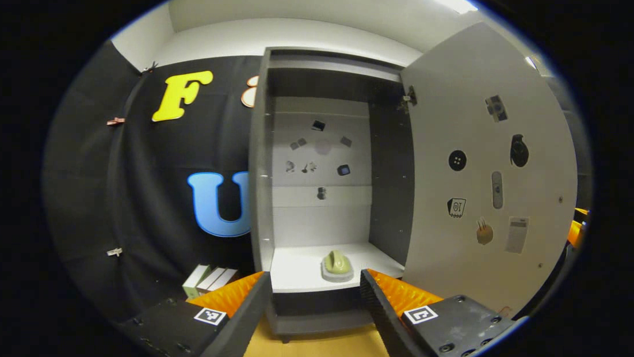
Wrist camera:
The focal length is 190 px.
depth at point (343,133) (cm) = 69.5
depth at point (236,186) (cm) = 71.5
depth at point (457,116) (cm) = 26.1
depth at point (381,247) (cm) = 56.5
depth at point (348,236) (cm) = 66.7
